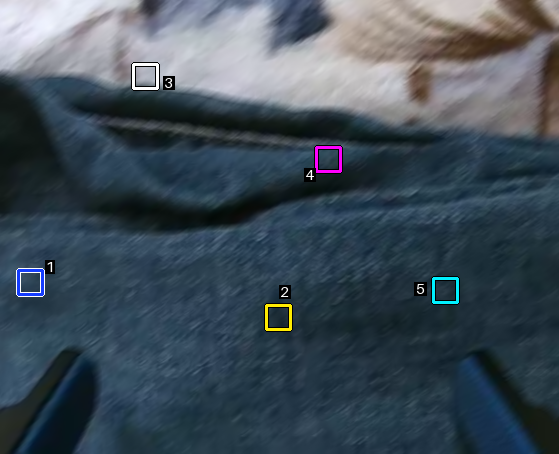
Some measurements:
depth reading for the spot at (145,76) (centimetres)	15.7
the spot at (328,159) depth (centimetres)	14.0
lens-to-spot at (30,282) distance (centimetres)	14.0
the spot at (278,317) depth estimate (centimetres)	12.5
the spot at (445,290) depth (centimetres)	12.1
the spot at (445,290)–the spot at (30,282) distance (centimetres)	12.5
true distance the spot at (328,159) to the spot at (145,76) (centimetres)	7.1
